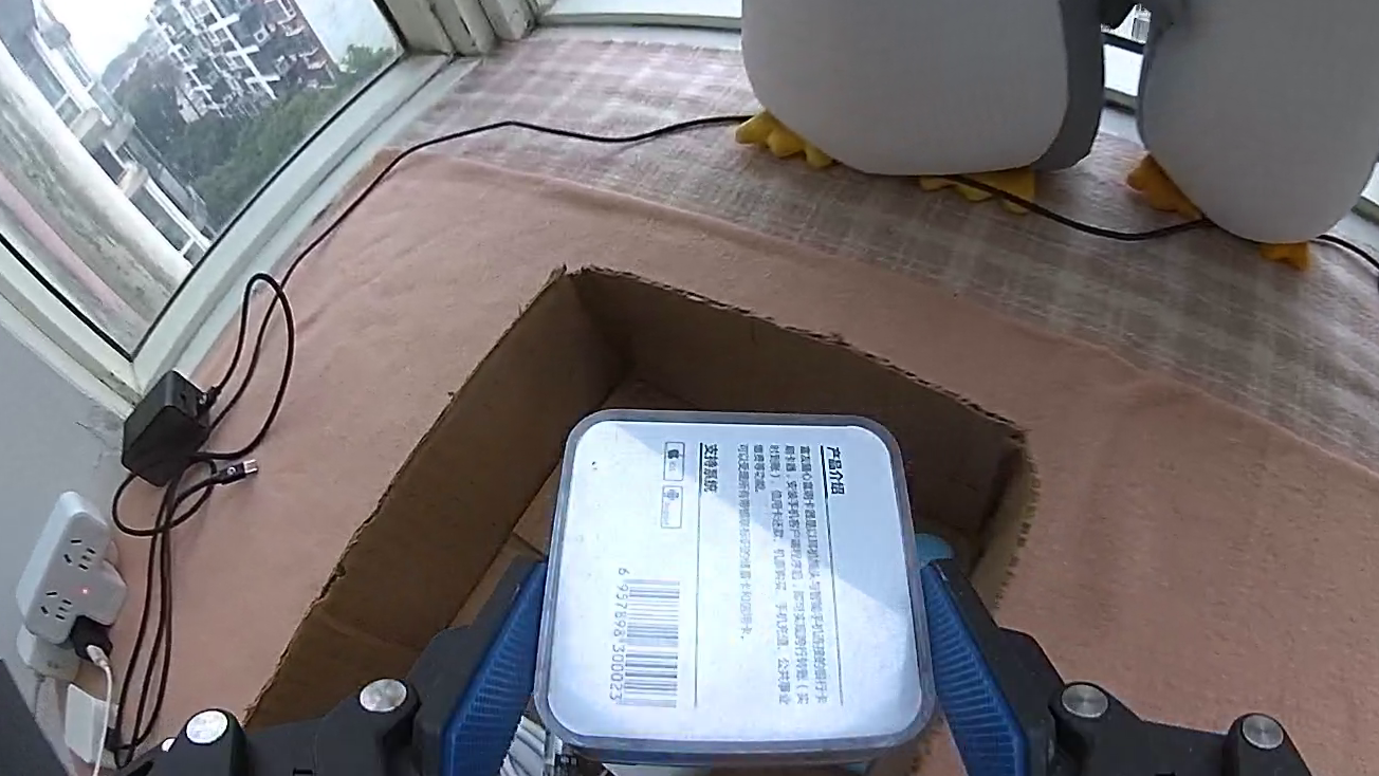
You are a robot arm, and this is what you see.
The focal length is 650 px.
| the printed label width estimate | 61 millimeters |
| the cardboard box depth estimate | 196 millimeters |
